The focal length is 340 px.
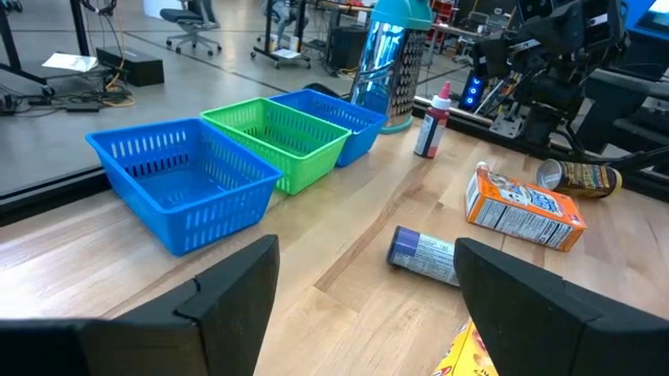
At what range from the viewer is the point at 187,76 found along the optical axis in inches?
111.41

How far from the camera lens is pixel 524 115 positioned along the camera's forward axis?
739mm

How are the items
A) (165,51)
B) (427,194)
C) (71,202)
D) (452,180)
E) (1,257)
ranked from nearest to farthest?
(1,257) < (71,202) < (427,194) < (452,180) < (165,51)

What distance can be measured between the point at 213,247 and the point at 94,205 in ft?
0.492

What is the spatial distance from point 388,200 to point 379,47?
28.2cm

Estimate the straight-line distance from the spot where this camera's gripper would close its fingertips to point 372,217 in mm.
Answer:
326

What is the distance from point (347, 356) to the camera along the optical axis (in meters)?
0.278

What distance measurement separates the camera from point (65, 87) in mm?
2385

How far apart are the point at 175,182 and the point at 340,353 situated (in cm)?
29.6

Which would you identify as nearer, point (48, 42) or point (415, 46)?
point (415, 46)

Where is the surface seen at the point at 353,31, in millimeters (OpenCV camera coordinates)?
(167, -1626, 3446)

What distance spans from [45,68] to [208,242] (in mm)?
3105

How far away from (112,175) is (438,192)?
41.6 centimetres

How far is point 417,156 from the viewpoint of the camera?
1.938 feet

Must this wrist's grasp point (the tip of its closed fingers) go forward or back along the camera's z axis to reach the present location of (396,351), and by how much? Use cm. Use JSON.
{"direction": "forward", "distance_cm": 17.8}

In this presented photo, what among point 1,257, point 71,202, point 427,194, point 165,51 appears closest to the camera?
point 1,257

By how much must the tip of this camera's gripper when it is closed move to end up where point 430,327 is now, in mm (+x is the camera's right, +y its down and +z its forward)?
(75, 107, 202)

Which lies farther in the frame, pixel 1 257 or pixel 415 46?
pixel 415 46

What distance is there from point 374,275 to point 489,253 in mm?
272

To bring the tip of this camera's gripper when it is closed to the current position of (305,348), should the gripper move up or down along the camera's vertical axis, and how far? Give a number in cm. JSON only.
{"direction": "down", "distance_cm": 11.2}

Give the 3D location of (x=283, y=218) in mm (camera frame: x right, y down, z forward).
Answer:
(-65, 34, 408)

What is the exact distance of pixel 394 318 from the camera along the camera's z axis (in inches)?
12.38

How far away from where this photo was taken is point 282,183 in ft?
1.439

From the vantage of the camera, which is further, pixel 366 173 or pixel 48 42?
pixel 48 42

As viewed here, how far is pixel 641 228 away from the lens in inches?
20.64

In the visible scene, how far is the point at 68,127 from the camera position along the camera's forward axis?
199.0 centimetres

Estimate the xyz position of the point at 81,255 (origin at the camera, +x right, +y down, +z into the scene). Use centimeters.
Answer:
(-23.8, 6.0, 31.1)
